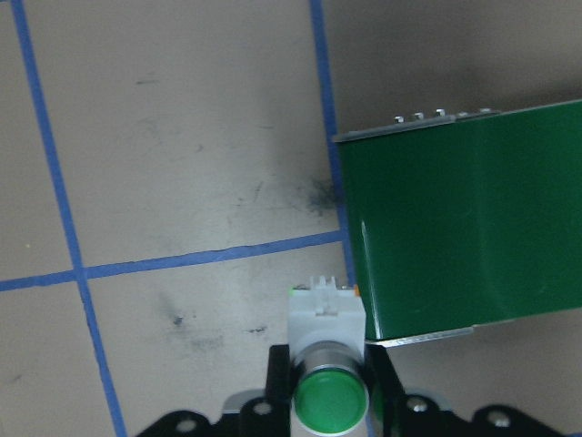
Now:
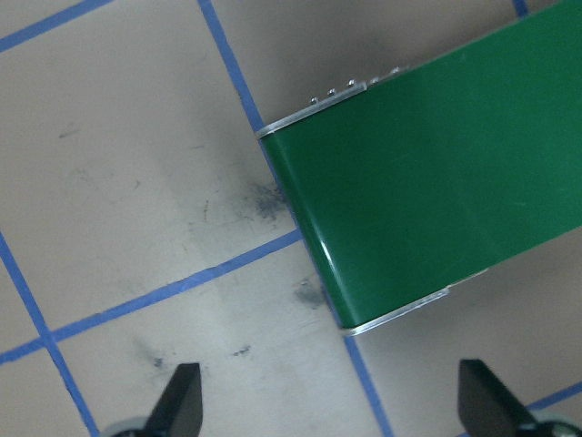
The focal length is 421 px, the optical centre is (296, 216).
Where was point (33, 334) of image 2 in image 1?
[67, 266]
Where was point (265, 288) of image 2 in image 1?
[296, 277]
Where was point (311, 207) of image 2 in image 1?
[369, 220]
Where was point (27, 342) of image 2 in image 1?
[60, 272]
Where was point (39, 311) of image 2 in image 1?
[77, 245]
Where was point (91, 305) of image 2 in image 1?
[128, 252]
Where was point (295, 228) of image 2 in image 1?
[337, 228]
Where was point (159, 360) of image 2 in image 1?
[179, 319]
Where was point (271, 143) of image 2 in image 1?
[347, 149]
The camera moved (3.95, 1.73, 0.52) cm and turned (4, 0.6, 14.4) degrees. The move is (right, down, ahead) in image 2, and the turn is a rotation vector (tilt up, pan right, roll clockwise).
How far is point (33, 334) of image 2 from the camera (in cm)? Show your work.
Match in image 1: (67, 266)
Lens distortion: small
Corrected for the turn = (67, 266) rotated by (-4, -0.6, -14.4) degrees = (81, 354)
Parallax in x = 81 − 33 = 48 px
Pixels from centre = 81 − 296 = -215 px
Depth = (focal length × move right − pixels from centre × move ahead) ÷ parallax = (421 × 3.95 − (-215) × 0.52) ÷ 48 = (1662.95 − (-111.8)) ÷ 48 = 1774.75 ÷ 48 = 37.0 cm
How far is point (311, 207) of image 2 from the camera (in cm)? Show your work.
Match in image 1: (369, 220)
Lens distortion: small
Corrected for the turn = (369, 220) rotated by (-4, -0.6, -14.4) degrees = (367, 231)
Parallax in x = 367 − 311 = 56 px
Pixels from centre = 367 − 296 = 71 px
Depth = (focal length × move right − pixels from centre × move ahead) ÷ parallax = (421 × 3.95 − 71 × 0.52) ÷ 56 = (1662.95 − 36.92) ÷ 56 = 1626.03 ÷ 56 = 29.0 cm
